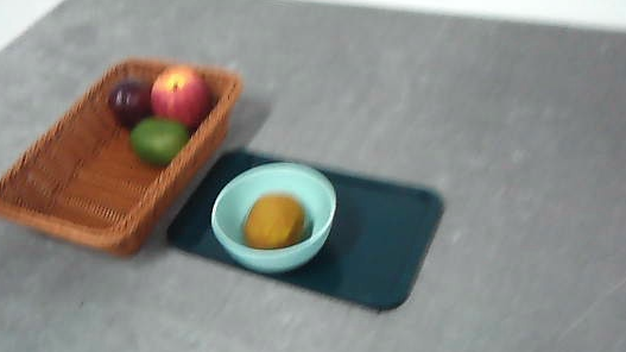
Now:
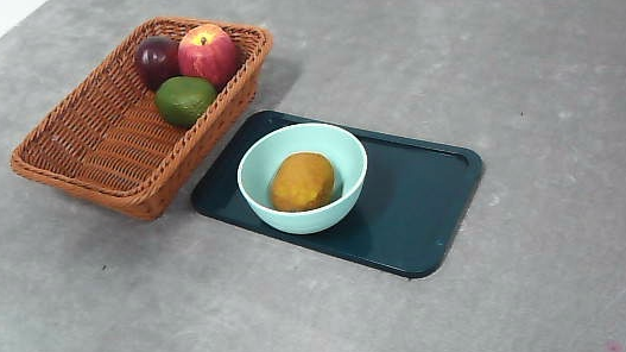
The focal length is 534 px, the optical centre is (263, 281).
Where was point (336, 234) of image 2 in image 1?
[308, 272]
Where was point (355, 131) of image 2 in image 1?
[324, 169]
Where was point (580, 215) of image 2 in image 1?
[533, 250]
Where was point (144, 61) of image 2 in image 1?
[117, 102]
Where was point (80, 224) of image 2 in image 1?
[56, 260]
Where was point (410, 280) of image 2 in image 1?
[379, 313]
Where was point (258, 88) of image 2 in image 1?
[229, 127]
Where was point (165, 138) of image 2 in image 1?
[139, 177]
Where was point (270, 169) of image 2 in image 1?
[243, 208]
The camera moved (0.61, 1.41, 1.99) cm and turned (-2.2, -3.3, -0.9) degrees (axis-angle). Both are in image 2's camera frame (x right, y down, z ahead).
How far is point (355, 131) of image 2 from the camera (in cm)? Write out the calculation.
In image 1: (324, 169)
Lens distortion: small
Corrected for the turn = (324, 169) rotated by (2.2, 3.3, 0.9) degrees = (358, 148)
Disparity in y = 148 - 131 = 17 px
Pixels from centre = 148 - 281 = -133 px
Depth = (focal length × move down - pixels from centre × move ahead) / disparity = (534 × 1.41 - (-133) × 1.99) / 17 = (752.94 - (-264.67)) / 17 = 1017.61 / 17 = 59.9 cm
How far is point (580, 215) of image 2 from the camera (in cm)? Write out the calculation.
In image 1: (533, 250)
Lens distortion: small
Corrected for the turn = (533, 250) rotated by (2.2, 3.3, 0.9) degrees = (574, 233)
Disparity in y = 233 - 215 = 18 px
Pixels from centre = 233 - 281 = -48 px
Depth = (focal length × move down - pixels from centre × move ahead) / disparity = (534 × 1.41 - (-48) × 1.99) / 18 = (752.94 - (-95.52)) / 18 = 848.46 / 18 = 47.1 cm
